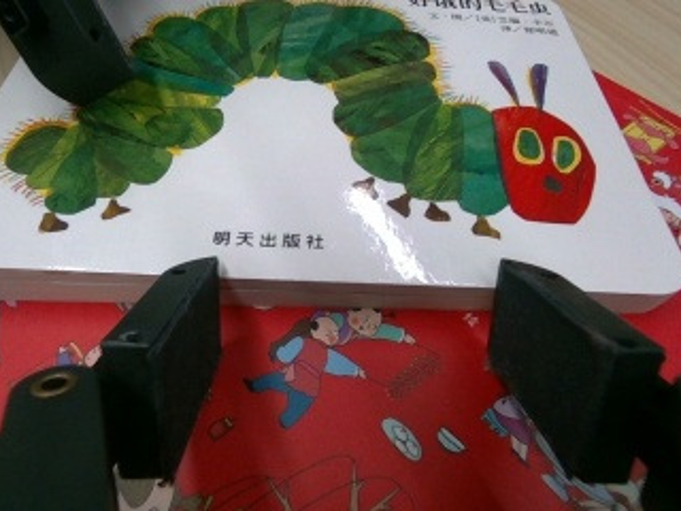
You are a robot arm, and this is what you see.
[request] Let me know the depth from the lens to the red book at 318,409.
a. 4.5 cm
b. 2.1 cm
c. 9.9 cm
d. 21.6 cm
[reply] c
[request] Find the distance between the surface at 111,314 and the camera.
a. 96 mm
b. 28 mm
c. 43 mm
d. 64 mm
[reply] a
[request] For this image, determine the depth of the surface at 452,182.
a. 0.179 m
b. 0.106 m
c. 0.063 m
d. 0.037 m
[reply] b
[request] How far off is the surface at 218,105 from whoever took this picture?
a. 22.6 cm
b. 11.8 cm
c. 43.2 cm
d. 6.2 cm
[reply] b
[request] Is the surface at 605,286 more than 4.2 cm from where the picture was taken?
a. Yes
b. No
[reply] a
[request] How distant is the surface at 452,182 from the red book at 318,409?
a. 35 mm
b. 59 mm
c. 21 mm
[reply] b
